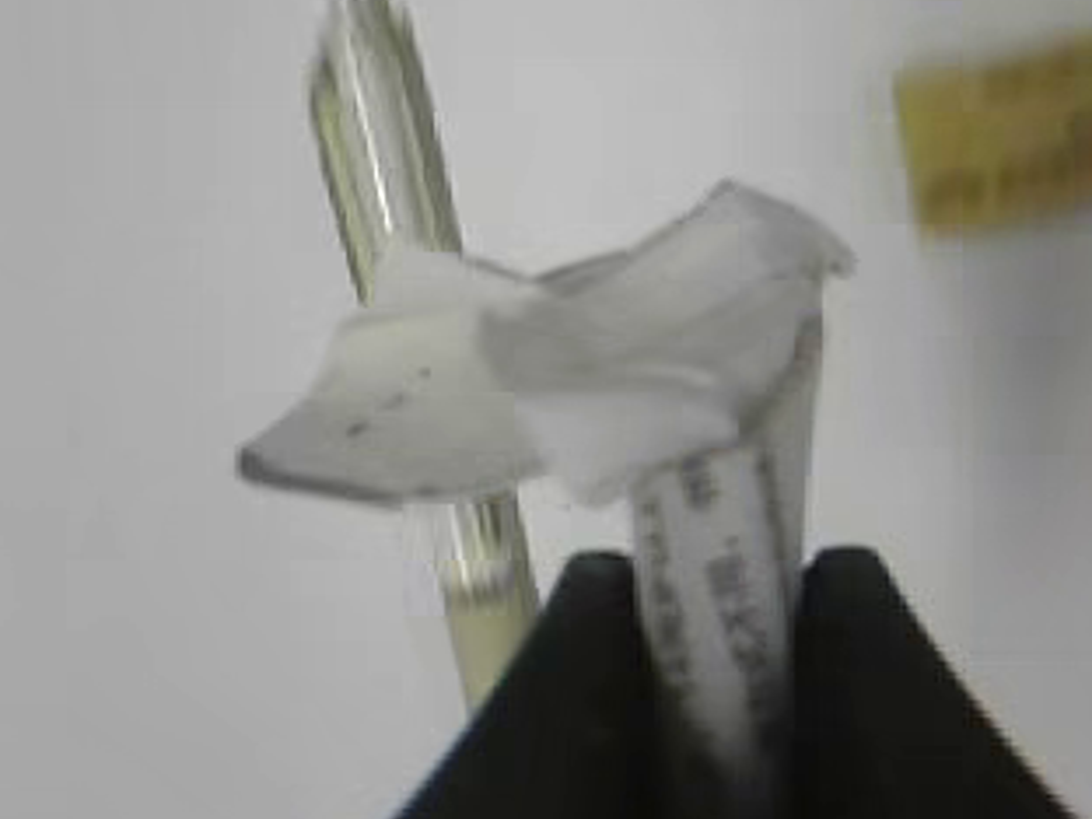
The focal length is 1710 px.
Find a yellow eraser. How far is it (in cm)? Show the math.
Position in the image: (1023, 138)
Edge pixels: (1007, 56), (1038, 214)
Apparent size = √((1038 − 1007)² + (214 − 56)²) = 161 px
True size ≈ 2.4 cm
Depth = focal length × true size ÷ apparent size = 1710 × 2.4 ÷ 161 = 25.5 cm
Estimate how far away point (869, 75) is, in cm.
25.9
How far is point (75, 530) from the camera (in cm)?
28.4
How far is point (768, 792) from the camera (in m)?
0.104
